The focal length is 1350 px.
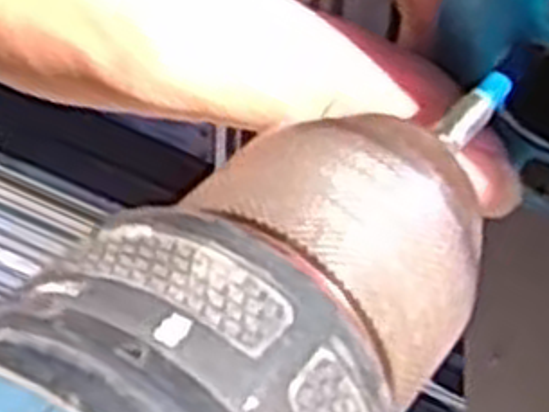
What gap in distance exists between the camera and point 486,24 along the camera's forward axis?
0.223m

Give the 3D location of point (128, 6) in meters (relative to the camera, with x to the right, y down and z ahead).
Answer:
(-0.023, -0.032, 0.216)

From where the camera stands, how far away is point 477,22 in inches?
8.83

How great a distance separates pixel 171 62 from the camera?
0.714 feet

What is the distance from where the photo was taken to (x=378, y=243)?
0.162 m

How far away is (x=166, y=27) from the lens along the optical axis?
0.218 meters

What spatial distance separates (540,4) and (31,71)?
8.6cm

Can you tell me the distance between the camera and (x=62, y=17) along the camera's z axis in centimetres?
21.9

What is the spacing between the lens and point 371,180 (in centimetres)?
16.6

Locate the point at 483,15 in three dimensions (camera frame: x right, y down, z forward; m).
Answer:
(0.035, -0.032, 0.221)

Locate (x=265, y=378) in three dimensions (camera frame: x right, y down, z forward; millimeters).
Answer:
(-1, 17, 138)

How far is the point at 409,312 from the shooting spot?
0.161m

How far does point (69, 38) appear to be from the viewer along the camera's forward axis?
0.220 meters
